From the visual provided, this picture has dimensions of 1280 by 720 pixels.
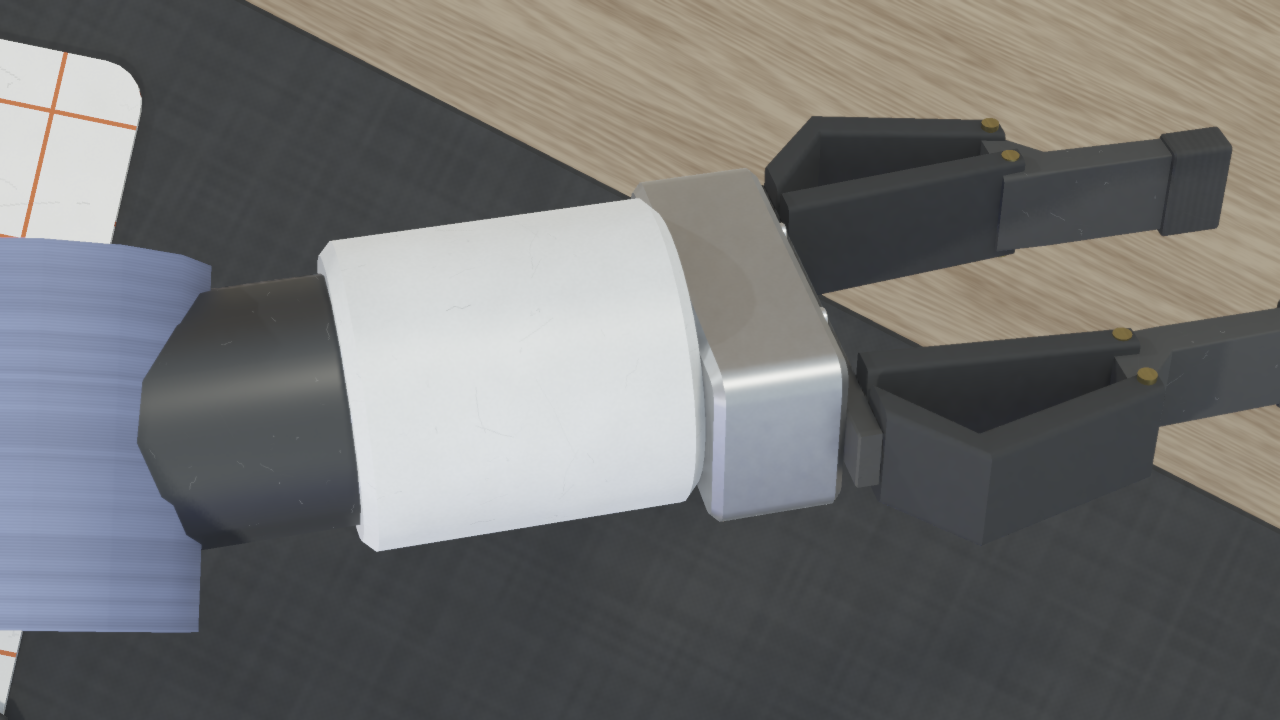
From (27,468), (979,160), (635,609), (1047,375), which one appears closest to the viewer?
(27,468)

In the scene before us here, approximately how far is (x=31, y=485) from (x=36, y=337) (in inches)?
1.24

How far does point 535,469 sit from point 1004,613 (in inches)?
11.32

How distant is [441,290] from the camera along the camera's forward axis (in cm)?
54.7

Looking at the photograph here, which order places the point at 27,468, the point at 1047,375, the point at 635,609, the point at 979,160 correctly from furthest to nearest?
the point at 635,609 > the point at 979,160 > the point at 1047,375 > the point at 27,468

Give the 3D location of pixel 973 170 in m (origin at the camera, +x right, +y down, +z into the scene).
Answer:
(0.084, -0.048, 0.619)

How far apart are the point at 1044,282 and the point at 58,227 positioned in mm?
948

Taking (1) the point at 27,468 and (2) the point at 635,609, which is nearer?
(1) the point at 27,468

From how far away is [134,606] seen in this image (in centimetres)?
53.2

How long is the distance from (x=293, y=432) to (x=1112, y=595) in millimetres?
348

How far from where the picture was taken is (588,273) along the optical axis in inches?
21.76

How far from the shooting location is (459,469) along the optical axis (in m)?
0.547

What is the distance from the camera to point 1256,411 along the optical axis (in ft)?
5.328

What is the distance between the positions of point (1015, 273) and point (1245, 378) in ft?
3.462

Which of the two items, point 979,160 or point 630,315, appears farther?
point 979,160

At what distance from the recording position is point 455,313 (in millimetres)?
545

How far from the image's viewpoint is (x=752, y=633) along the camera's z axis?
0.792 metres

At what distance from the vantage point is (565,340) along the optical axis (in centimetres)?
54.6

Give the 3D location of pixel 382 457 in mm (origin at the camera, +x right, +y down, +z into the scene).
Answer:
(-56, 21, 541)

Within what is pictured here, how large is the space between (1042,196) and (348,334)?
0.626 ft

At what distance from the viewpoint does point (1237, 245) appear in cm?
163.5

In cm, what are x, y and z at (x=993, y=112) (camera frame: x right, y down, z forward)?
(23.5, -16.5, 163.9)

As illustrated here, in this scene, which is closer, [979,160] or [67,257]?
[67,257]
